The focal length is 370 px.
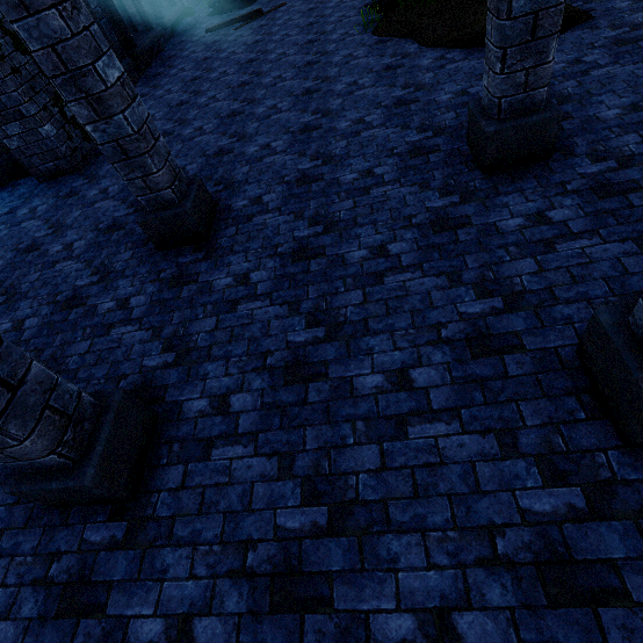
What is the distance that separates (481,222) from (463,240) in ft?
1.00

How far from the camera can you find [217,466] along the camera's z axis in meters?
2.78

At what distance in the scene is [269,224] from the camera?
15.1 ft

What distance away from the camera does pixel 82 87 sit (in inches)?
137

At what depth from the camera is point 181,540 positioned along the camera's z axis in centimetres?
250

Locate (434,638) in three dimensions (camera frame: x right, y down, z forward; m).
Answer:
(0.58, 1.63, 1.86)

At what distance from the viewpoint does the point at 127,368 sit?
368 cm

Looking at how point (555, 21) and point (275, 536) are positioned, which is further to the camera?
point (555, 21)

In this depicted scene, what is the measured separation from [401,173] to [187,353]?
3.23 metres

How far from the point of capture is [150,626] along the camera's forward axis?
2231 millimetres

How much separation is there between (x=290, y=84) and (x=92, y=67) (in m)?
4.95

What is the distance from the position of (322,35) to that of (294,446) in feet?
32.4

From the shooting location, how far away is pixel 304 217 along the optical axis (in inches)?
177

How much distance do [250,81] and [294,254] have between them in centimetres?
617

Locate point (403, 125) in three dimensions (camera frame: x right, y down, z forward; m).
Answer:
(1.15, -2.73, 5.26)

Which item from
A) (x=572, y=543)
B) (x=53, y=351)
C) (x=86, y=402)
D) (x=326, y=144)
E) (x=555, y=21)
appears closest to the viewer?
(x=572, y=543)

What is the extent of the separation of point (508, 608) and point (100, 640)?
2408mm

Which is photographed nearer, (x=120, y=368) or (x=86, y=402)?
(x=86, y=402)

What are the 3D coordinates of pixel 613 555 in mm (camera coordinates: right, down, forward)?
(1518, 1217, 1885)

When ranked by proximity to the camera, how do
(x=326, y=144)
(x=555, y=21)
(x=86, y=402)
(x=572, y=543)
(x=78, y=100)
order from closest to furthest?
(x=572, y=543) < (x=86, y=402) < (x=555, y=21) < (x=78, y=100) < (x=326, y=144)

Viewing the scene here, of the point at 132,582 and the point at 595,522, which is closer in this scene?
the point at 595,522

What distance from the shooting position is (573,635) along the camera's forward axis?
1741 mm

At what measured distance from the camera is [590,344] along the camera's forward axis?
7.72 ft
